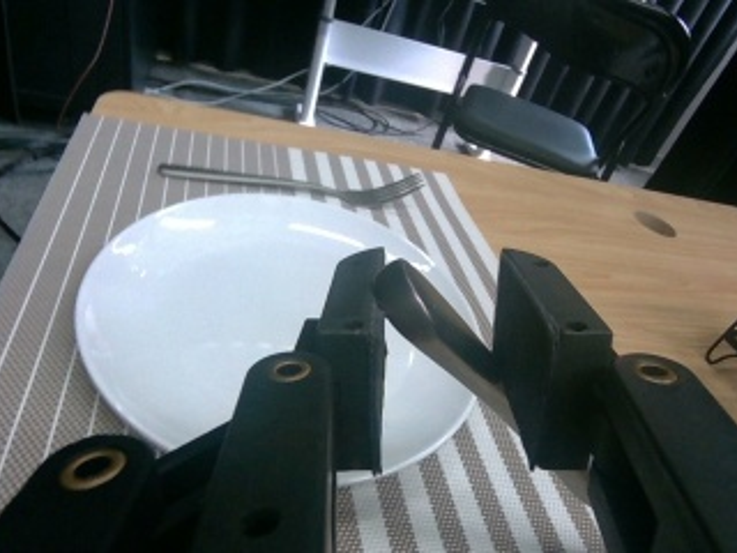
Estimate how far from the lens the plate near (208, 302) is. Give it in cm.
26.9 centimetres

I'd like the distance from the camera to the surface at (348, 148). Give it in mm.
465 millimetres

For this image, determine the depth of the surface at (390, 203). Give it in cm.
40.6 centimetres

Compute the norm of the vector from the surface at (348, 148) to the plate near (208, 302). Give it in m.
0.246 metres

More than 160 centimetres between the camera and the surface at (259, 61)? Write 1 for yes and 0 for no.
1

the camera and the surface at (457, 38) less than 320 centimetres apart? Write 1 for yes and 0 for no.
1

